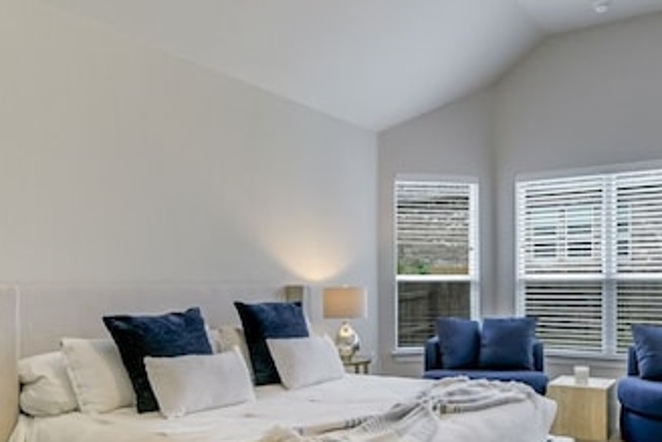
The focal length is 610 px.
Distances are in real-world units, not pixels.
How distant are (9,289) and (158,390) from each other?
85 centimetres

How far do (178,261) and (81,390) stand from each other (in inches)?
52.9

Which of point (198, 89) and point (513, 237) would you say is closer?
point (198, 89)

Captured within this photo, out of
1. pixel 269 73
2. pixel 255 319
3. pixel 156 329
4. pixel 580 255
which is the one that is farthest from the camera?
pixel 580 255

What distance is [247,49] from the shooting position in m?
4.46

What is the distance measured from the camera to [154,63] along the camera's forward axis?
13.7 ft

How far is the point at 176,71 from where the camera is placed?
432 cm

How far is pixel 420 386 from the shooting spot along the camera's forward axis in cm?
359

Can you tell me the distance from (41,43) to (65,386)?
1864 mm

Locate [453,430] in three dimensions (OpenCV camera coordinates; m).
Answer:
(0.53, 0.90, 2.50)

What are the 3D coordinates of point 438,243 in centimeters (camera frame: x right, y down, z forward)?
(114, 24, 620)

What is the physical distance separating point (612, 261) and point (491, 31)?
2.43 metres

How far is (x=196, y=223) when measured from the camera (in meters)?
4.42

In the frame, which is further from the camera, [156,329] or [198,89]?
[198,89]

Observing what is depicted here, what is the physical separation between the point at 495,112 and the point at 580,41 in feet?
3.44

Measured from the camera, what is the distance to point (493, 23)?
17.6 ft

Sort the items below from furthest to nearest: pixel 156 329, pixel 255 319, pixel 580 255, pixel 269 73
pixel 580 255
pixel 269 73
pixel 255 319
pixel 156 329

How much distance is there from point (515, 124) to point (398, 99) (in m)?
1.33

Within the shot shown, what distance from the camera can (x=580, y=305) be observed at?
5.69m

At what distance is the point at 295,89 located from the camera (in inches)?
200

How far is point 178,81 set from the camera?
14.2ft

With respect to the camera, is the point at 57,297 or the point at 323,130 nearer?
the point at 57,297

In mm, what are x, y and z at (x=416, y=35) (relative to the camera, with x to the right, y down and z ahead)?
(721, -1493, 5028)
